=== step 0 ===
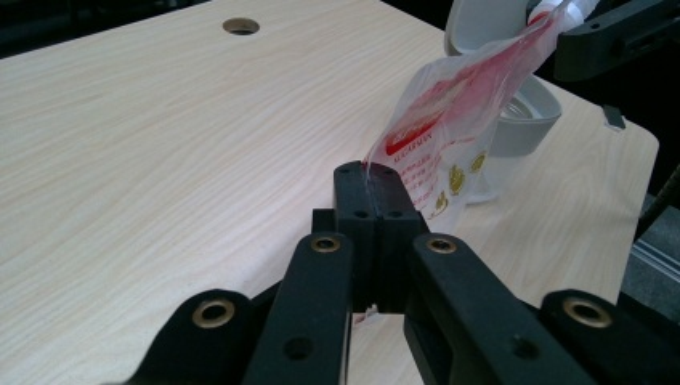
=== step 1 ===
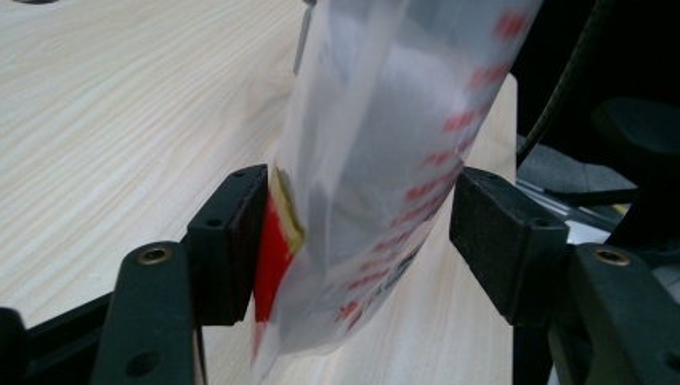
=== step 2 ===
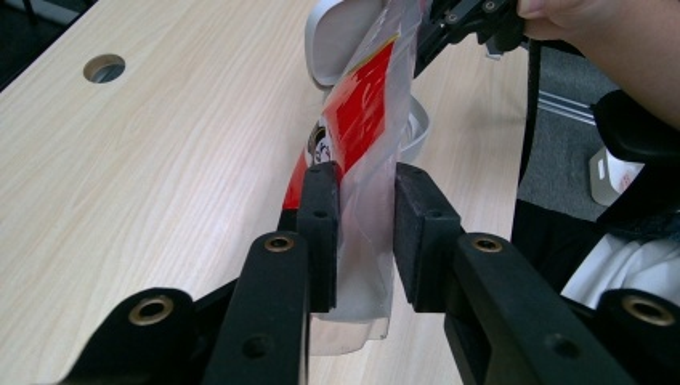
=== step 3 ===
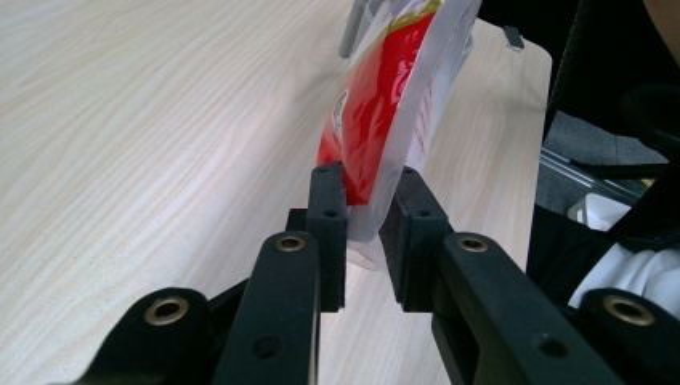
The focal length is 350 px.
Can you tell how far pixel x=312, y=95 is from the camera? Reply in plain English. About 0.338 metres from the camera.
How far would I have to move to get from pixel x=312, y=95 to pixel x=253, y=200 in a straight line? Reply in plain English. Straight line: 0.130 metres.
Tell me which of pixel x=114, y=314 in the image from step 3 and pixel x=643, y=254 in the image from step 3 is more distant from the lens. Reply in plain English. Pixel x=643, y=254 in the image from step 3 is the farther one.
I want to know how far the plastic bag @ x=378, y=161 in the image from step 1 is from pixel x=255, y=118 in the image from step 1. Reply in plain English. Somewhere around 0.241 metres.
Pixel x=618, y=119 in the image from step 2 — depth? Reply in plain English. It's roughly 0.360 metres from the lens.
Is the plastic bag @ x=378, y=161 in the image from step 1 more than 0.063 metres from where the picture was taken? Yes
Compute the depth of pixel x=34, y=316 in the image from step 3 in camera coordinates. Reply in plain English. Its depth is about 0.198 metres.
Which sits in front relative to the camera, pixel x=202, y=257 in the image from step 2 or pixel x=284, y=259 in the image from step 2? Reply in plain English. Pixel x=284, y=259 in the image from step 2 is closer.
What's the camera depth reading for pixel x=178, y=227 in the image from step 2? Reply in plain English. That's 0.345 metres.
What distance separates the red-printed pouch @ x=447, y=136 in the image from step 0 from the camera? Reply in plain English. 0.138 metres or so.
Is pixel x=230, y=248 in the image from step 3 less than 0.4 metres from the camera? Yes
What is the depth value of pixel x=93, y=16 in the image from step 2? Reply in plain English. 0.470 metres, roughly.
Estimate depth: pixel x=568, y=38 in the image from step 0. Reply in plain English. Maybe 0.135 metres.
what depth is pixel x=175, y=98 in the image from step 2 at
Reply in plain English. 0.415 metres or so.
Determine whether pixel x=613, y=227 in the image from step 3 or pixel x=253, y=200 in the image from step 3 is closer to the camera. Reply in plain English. Pixel x=253, y=200 in the image from step 3, I think.
